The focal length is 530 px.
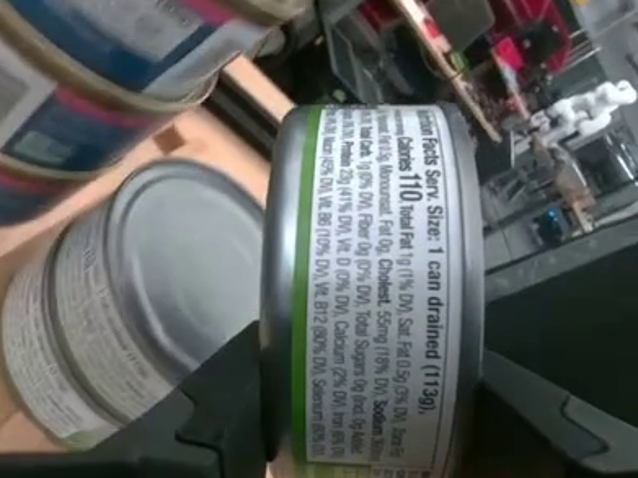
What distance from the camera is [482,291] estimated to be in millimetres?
81

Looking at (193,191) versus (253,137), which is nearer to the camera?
(193,191)

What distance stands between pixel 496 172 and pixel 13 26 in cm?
198.0

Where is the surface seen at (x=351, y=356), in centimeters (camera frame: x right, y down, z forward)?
(0.5, 1.8, 8.0)

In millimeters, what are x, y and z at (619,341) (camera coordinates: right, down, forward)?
(688, 236, 1212)

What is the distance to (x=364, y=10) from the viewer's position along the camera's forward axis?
11.131 feet

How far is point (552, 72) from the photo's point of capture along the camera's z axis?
4151 millimetres

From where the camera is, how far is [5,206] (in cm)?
16.4

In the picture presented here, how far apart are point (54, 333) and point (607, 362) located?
1.32 meters

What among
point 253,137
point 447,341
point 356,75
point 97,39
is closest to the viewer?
point 447,341

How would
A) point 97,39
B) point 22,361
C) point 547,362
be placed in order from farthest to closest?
point 547,362
point 22,361
point 97,39

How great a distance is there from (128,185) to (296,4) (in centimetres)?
6.8

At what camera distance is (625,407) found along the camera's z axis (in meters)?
1.16

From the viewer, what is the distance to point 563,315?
1.32m

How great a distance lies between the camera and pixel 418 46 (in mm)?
3420

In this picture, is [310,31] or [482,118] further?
[482,118]

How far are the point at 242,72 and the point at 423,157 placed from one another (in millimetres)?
703

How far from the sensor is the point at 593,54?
14.092 feet

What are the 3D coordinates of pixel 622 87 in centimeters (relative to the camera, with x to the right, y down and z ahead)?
(181.7, -90.9, 320.9)

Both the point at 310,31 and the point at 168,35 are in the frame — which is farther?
the point at 310,31

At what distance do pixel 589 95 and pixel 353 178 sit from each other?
12.120 feet

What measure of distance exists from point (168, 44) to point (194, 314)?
6.9 centimetres

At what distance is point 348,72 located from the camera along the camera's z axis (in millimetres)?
2260
